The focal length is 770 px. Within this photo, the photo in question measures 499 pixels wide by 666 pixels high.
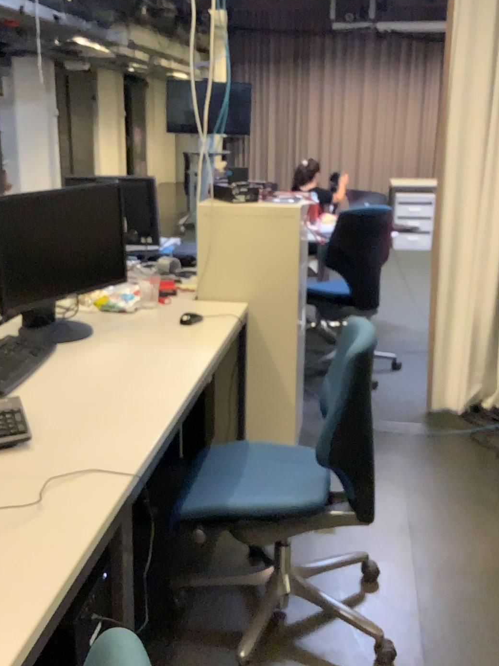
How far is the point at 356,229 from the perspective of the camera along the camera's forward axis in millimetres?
4154

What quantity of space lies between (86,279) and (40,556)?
146 cm

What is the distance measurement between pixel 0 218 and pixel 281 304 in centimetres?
119

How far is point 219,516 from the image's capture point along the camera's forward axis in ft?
6.81

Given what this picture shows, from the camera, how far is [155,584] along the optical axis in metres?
2.29

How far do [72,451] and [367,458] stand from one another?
2.76 ft

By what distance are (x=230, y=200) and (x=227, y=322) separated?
25.4 inches

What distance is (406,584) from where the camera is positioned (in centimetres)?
249

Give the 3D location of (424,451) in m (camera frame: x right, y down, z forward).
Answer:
(0.79, 0.54, 3.51)

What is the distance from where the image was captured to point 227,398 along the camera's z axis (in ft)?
10.3

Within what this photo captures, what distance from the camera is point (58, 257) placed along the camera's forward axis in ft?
8.21

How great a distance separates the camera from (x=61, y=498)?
1488 mm

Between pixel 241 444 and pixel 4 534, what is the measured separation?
123 centimetres

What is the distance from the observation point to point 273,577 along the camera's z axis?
228 centimetres

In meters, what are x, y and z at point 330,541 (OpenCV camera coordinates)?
(0.28, 0.71, 2.65)

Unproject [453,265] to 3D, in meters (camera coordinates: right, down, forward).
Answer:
(0.99, -0.33, 3.76)

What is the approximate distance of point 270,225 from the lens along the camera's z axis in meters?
2.99
